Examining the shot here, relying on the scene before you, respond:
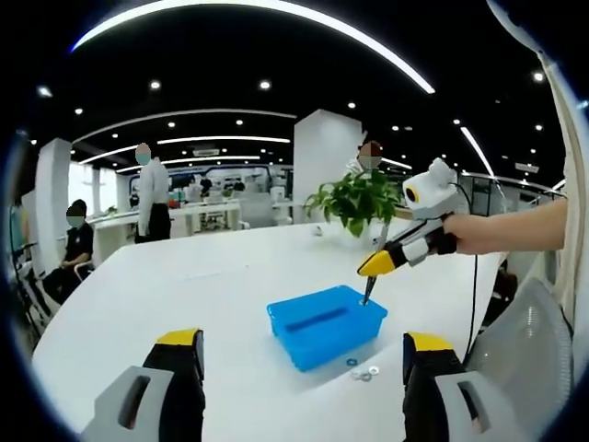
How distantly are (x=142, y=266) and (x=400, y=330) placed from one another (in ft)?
2.674

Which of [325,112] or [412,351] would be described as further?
[325,112]

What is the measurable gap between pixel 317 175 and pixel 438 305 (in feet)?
9.883

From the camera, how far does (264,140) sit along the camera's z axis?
178.99 inches

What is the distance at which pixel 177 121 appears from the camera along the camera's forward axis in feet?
9.372

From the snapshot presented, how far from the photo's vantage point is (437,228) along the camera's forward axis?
0.210 metres

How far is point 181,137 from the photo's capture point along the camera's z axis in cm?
357.8

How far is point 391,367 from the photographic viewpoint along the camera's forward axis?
22.0 cm

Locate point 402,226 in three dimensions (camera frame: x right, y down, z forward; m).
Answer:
(0.725, -0.103, 1.333)

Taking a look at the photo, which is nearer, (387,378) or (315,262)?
(387,378)

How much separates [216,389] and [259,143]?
5.440 meters

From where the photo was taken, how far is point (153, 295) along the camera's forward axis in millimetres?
373

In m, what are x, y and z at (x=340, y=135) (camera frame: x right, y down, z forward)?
(0.595, -1.821, 3.028)

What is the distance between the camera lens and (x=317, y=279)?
52.2cm

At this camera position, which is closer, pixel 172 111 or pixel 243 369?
pixel 243 369

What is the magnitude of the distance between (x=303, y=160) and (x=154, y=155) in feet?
14.523

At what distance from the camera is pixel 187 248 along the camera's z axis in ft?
2.503
